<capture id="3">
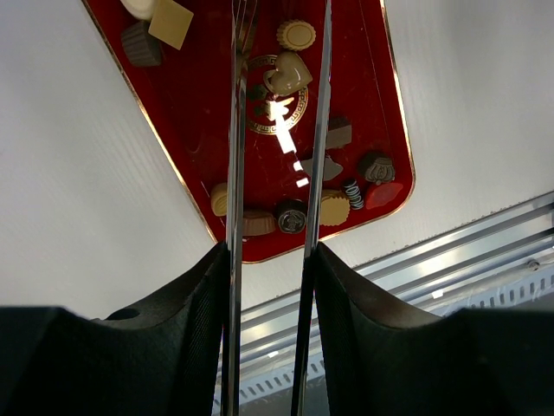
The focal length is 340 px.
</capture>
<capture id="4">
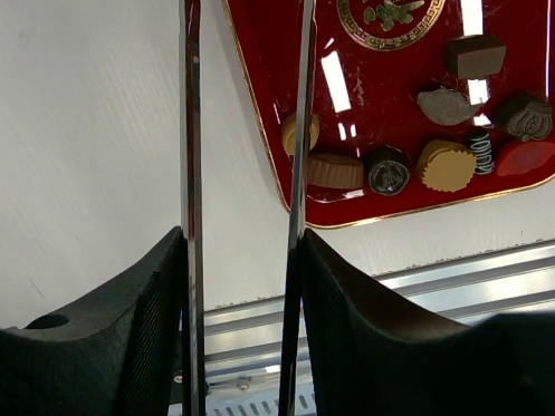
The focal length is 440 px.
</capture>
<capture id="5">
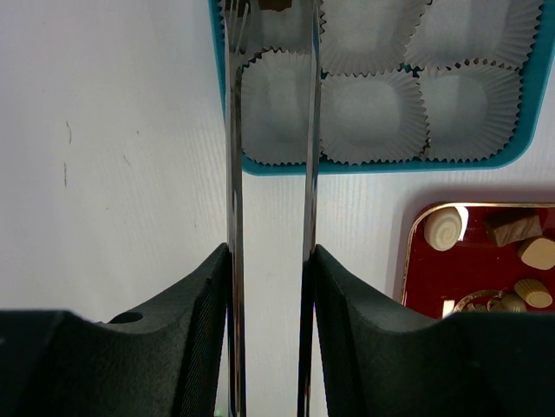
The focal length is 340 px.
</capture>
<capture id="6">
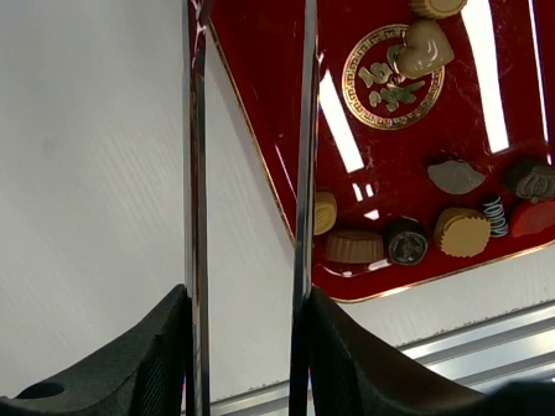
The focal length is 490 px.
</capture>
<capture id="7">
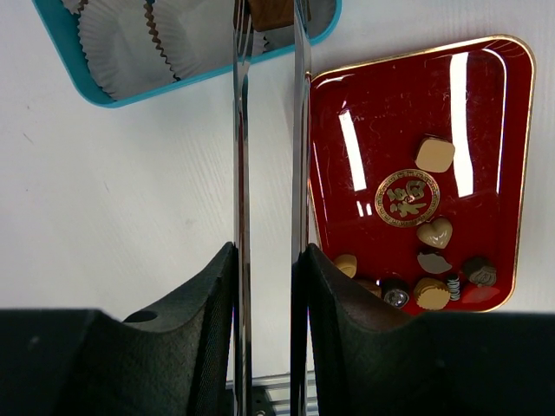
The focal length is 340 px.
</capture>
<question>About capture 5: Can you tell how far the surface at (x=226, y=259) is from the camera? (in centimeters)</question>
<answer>12.3 cm</answer>
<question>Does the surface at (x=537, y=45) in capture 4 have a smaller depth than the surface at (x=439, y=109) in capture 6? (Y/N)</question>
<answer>Y</answer>
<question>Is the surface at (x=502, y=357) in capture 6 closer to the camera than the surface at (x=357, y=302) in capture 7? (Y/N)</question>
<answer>N</answer>
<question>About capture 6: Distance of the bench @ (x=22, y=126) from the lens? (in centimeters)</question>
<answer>28.1 cm</answer>
